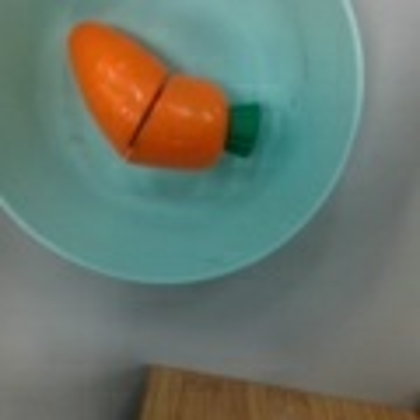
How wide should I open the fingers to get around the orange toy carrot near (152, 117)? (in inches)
1.3 inches
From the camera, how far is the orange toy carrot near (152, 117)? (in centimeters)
18.5 centimeters
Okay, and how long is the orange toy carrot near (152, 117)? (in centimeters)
6.0 centimeters
